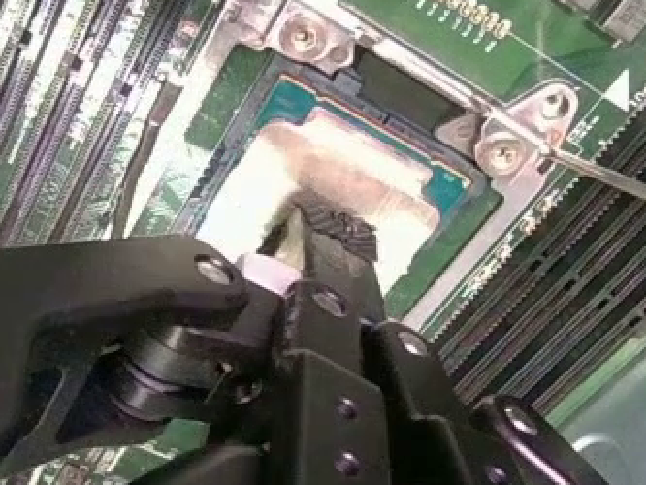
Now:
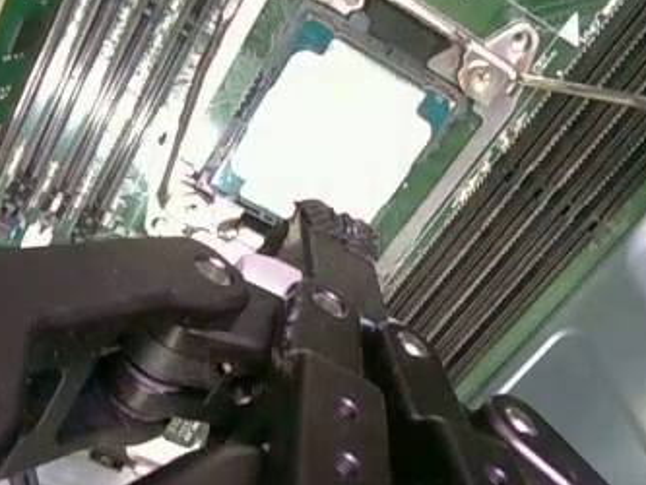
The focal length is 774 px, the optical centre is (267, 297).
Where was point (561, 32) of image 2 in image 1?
[607, 93]
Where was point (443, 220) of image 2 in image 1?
[451, 310]
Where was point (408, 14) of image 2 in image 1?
[410, 76]
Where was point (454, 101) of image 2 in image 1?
[469, 179]
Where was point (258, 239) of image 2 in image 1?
hidden
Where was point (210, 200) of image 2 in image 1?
hidden
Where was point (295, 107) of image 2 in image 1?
[267, 189]
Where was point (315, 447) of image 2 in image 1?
on the gripper
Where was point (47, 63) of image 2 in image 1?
out of view
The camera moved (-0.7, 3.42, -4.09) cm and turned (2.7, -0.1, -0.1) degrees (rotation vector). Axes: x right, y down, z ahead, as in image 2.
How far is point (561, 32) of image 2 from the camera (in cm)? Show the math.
In image 1: (607, 93)
Lens distortion: small
Corrected for the turn = (607, 93) rotated by (-2.7, 0.1, 0.1) degrees = (605, 132)
Shift in y = 132 − 32 = 100 px
Pixels from centre = 132 − 297 = -165 px
Depth = (focal length × move down − pixels from centre × move ahead) / shift = (774 × 3.42 − (-165) × (-4.09)) / 100 = (2647.08 − 674.85) / 100 = 1972.23 / 100 = 19.7 cm
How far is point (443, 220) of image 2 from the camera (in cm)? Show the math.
In image 1: (451, 310)
Lens distortion: small
Corrected for the turn = (451, 310) rotated by (-2.7, 0.1, 0.1) degrees = (453, 347)
Shift in y = 347 − 220 = 127 px
Pixels from centre = 347 − 297 = 50 px
Depth = (focal length × move down − pixels from centre × move ahead) / shift = (774 × 3.42 − 50 × (-4.09)) / 127 = (2647.08 − (-204.5)) / 127 = 2851.58 / 127 = 22.5 cm
